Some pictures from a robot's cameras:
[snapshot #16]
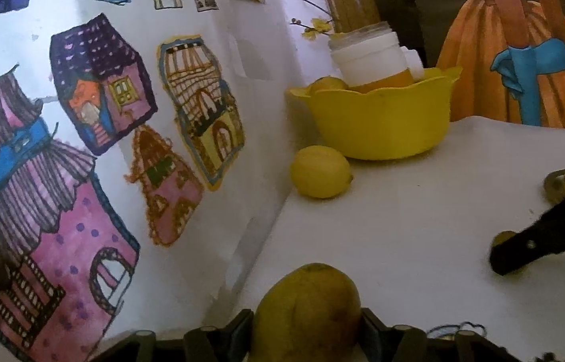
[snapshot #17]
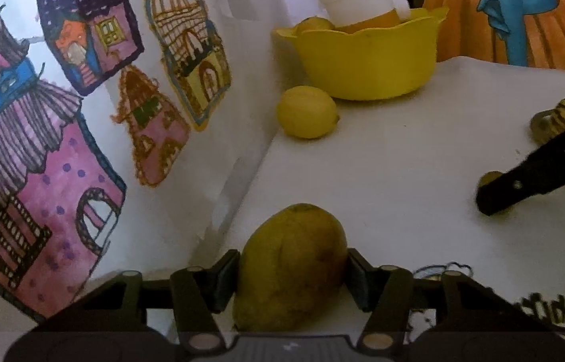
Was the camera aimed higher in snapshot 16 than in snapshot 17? Yes
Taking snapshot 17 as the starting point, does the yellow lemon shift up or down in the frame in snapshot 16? Down
